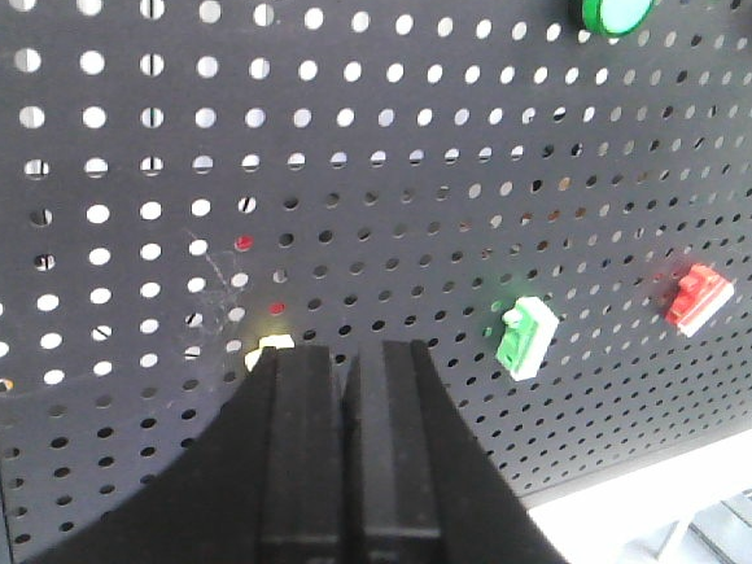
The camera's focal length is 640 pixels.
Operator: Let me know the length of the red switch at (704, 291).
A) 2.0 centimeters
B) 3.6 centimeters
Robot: B
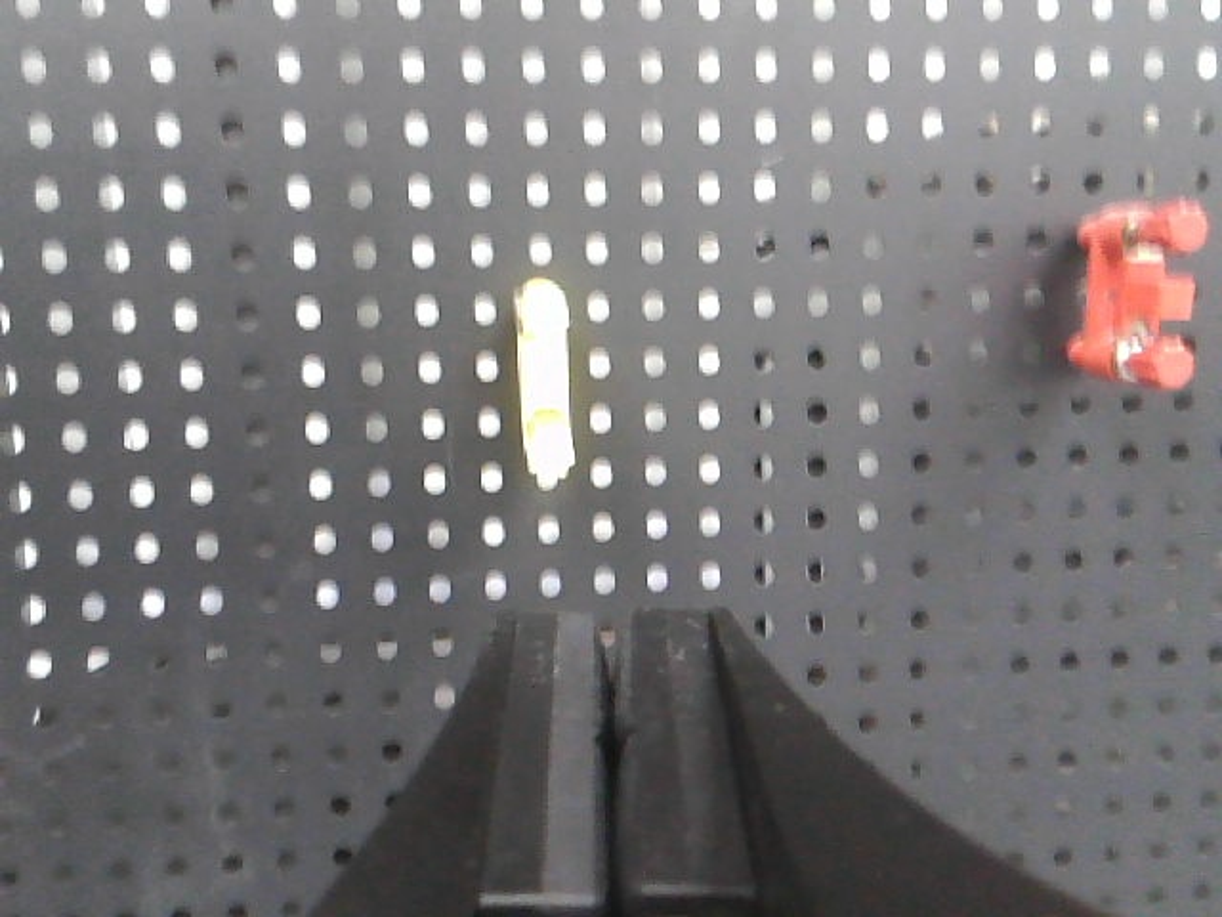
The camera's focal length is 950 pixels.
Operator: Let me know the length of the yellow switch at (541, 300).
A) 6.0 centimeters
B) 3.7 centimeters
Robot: A
